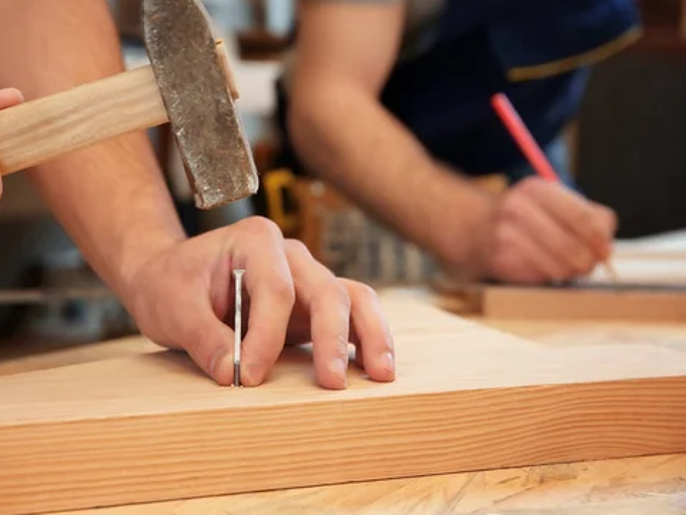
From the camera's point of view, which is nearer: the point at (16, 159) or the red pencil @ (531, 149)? The point at (16, 159), it seems.
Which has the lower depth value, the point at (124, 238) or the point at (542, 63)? I'd say the point at (124, 238).
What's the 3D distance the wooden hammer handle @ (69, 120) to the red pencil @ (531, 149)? Looks like 53.3 cm.
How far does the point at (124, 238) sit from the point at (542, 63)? Looks like 57.5 cm.
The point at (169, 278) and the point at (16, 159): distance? It comes to 11.3 cm.
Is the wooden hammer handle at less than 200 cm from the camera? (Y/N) Y
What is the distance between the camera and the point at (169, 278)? 72.1 cm from the camera.
